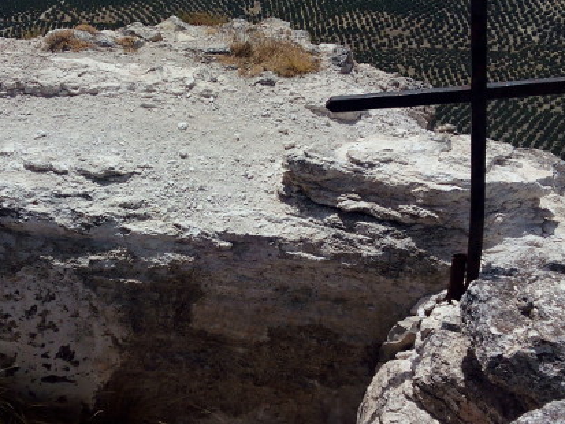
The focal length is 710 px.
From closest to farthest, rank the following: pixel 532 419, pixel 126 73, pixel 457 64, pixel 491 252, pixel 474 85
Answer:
pixel 532 419
pixel 474 85
pixel 491 252
pixel 126 73
pixel 457 64

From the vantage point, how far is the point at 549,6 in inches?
2077

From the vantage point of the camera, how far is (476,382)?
4091 millimetres

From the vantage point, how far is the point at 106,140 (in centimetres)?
645

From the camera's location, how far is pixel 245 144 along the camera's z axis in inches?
264

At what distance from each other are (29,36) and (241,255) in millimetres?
5815

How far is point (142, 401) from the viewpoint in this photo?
5.99m

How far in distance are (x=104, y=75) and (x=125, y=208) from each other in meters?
2.62

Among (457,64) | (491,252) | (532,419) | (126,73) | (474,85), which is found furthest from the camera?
(457,64)

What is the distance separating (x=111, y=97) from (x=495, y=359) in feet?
16.2

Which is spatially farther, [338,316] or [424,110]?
[424,110]

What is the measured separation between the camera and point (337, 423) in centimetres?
605

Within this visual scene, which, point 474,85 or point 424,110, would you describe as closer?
point 474,85

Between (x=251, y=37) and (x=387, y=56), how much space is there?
124 feet

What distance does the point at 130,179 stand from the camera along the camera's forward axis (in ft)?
19.3

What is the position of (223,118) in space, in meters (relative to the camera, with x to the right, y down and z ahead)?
(-0.60, -0.95, 7.16)

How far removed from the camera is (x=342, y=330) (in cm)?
570

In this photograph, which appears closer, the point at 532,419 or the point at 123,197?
the point at 532,419

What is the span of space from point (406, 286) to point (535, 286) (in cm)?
137

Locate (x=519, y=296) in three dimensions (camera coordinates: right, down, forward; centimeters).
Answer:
(138, 49, 424)

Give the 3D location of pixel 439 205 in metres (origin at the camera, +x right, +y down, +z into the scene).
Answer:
(1.21, -0.05, 5.59)

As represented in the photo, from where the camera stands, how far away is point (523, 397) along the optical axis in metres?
3.82

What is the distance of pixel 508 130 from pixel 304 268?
32095 mm
